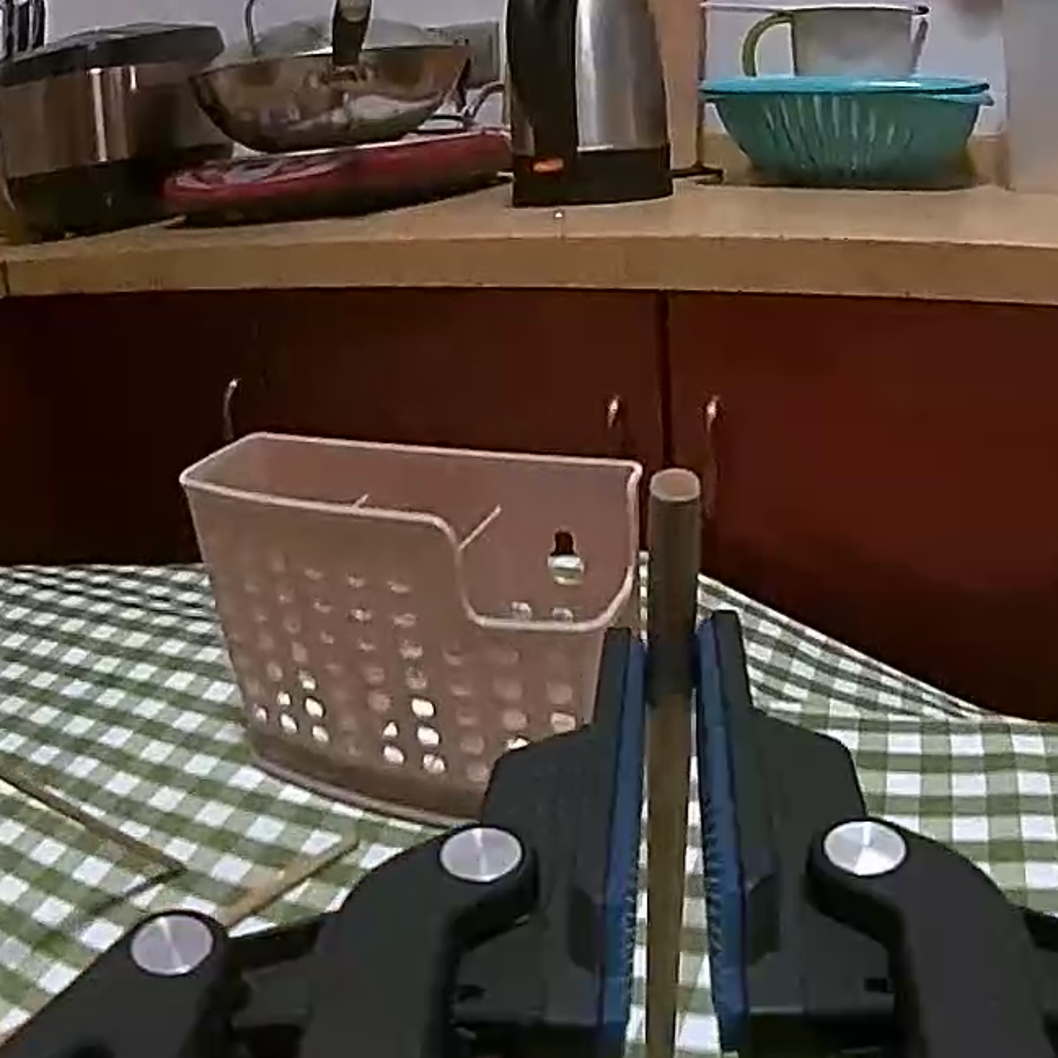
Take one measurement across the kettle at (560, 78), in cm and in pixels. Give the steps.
Real size ≈ 13.9 cm
Edge pixels: (506, 82), (661, 71)
Size in the image = √((661 - 506)² + (82 - 71)²) = 155 px
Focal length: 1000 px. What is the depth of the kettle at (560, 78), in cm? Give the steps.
Distance from the camera = focal length · real size / size in the image = 1000 · 13.9 / 155 = 89.7 cm
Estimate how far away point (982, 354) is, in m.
0.644
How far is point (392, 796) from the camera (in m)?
0.391
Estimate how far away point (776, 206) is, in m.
0.814
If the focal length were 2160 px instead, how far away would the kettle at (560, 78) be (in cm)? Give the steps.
Distance from the camera = focal length · real size / size in the image = 2160 · 13.9 / 155 = 193.7 cm
